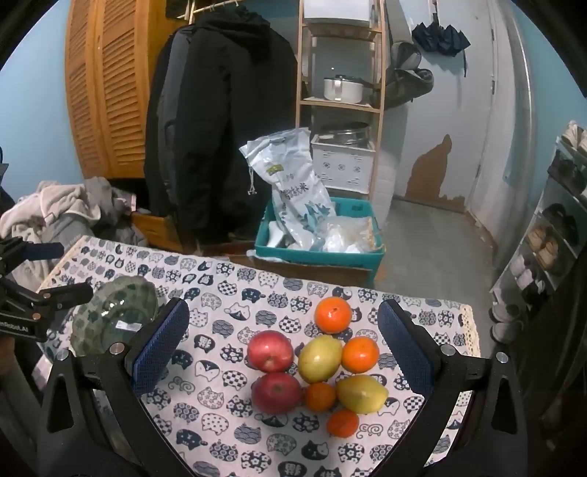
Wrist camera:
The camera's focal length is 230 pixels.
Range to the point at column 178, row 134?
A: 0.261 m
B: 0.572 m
B: 0.572 m
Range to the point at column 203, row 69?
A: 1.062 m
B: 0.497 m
B: 0.497 m
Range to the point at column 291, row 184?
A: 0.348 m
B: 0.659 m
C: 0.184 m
B: 0.659 m
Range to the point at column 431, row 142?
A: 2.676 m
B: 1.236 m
B: 1.236 m
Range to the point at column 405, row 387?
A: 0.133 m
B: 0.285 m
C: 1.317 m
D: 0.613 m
B: 0.285 m
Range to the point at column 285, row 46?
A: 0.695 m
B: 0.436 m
A: 0.695 m
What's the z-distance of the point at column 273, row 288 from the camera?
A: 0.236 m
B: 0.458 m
B: 0.458 m
